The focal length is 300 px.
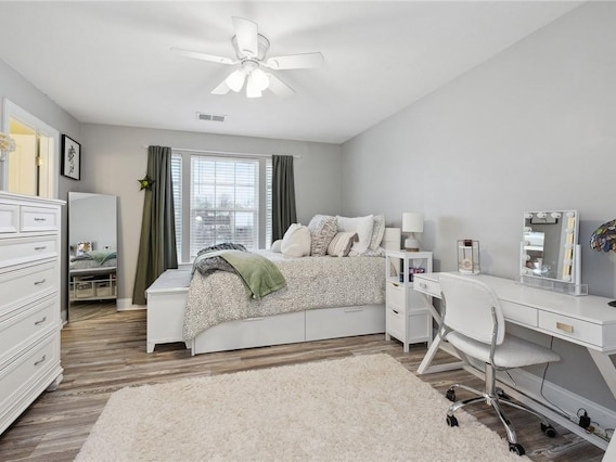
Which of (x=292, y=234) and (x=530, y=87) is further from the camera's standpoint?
(x=292, y=234)

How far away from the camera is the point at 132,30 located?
6.77 feet

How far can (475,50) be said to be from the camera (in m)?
2.41

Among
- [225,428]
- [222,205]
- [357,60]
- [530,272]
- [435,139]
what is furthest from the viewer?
[222,205]

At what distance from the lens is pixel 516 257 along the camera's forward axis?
234cm

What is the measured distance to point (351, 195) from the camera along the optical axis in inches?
191

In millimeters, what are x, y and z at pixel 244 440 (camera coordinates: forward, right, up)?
(1629, -345, -1132)

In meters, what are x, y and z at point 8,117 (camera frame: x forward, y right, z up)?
(2.45, -2.53, 0.95)

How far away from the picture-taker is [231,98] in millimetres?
3237

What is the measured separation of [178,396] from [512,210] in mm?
2755

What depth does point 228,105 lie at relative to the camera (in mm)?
3431

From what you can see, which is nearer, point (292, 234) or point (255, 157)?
point (292, 234)

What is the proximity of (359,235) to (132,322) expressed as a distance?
289cm

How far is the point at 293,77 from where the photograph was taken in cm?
280

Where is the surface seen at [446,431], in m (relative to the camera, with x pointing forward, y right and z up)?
(1.75, 0.77, -1.12)

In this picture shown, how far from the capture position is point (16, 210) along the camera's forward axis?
5.35ft

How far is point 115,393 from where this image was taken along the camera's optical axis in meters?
2.04

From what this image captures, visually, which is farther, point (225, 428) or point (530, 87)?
point (530, 87)

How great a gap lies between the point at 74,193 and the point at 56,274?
2.08 m

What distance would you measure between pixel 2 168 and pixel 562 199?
416cm

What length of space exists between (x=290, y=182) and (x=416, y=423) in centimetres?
368

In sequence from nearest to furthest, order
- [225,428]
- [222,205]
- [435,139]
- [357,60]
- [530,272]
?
[225,428]
[530,272]
[357,60]
[435,139]
[222,205]

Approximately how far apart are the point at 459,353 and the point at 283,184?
10.8 ft
